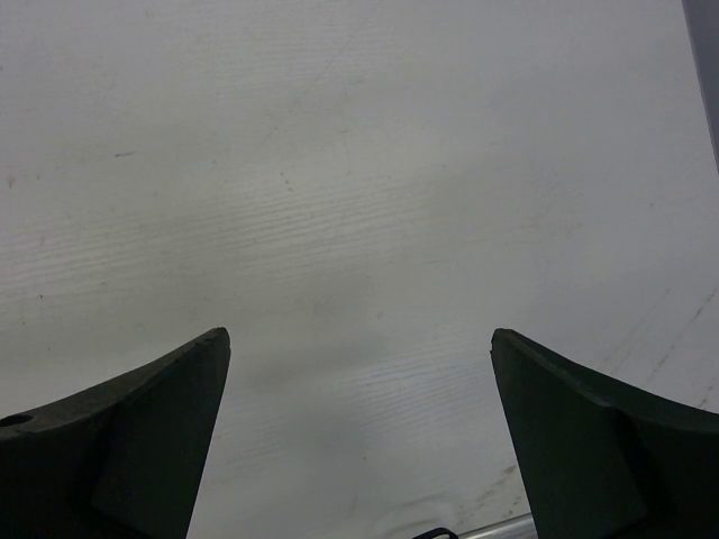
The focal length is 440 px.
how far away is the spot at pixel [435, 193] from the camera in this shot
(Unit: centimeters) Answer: Roughly 27.8 centimeters from the viewpoint.
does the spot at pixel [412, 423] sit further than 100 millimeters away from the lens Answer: Yes
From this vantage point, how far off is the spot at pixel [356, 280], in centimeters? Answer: Estimated at 27.0 centimeters.
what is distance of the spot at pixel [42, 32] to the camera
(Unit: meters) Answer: 0.249 meters.
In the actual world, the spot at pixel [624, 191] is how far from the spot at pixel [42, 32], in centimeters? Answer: About 37.0 centimeters, straight-line.
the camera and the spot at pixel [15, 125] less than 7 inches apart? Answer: No
